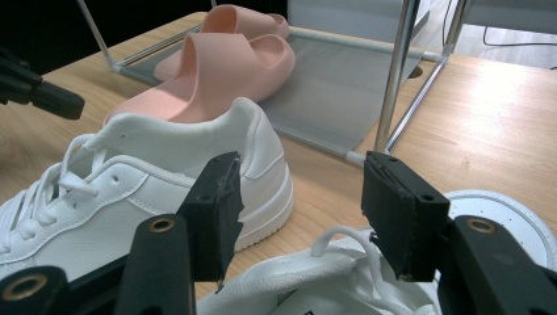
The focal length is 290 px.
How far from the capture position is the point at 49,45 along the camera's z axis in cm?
96.6

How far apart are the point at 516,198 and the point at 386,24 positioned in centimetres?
159.9

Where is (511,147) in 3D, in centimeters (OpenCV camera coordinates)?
(23.7, -1.1, 28.6)

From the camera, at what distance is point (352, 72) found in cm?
41.3

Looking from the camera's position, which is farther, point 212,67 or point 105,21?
point 105,21

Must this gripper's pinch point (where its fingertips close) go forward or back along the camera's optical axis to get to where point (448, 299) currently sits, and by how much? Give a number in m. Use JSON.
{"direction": "back", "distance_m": 0.044}

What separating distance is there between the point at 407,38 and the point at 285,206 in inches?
5.90

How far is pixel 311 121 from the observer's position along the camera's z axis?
33.9 cm

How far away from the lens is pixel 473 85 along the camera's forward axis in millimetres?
367

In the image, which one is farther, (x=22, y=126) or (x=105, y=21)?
(x=105, y=21)

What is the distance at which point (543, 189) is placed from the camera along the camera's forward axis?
24.8 cm

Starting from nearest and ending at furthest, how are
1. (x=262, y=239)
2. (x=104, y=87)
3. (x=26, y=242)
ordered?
(x=26, y=242) < (x=262, y=239) < (x=104, y=87)

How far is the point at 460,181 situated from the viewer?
26.1 centimetres

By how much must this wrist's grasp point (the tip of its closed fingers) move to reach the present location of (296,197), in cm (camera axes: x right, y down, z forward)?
(0.8, 2.8, 15.1)

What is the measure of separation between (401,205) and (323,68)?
38.3 centimetres

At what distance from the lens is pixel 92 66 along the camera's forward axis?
522 mm

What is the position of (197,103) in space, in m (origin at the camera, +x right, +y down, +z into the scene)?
(-0.091, -0.063, 0.325)

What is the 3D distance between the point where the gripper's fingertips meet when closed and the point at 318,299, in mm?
71

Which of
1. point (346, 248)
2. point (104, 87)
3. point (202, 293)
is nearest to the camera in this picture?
point (346, 248)

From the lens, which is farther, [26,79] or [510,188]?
[26,79]

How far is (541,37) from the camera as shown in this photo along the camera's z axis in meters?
1.76

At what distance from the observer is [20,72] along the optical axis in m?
0.28

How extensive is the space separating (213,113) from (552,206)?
0.34 m

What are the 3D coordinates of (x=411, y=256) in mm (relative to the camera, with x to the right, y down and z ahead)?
(36, 26, 75)

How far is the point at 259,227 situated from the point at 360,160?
0.12 meters

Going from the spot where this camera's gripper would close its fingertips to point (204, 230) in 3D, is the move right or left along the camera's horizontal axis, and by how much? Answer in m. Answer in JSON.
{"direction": "left", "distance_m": 0.028}

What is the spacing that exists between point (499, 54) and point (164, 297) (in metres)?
2.14
